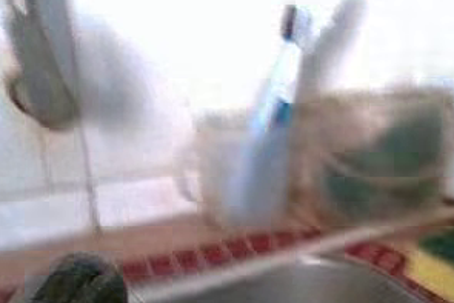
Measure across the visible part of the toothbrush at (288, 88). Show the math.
Physical span ≈ 16.0 cm
Endpoints: (247, 224), (315, 2)
Span in the image = √((315 - 247)² + (224 - 2)²) = 232 px
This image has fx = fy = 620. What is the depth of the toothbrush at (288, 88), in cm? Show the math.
Depth = focal length · physical span / span in the image = 620 · 16.0 / 232 = 42.8 cm
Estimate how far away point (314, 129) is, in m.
0.435
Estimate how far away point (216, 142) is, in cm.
43.5
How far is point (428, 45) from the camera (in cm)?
48.4
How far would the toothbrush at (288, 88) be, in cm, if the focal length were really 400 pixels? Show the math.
Depth = focal length · physical span / span in the image = 400 · 16.0 / 232 = 27.6 cm
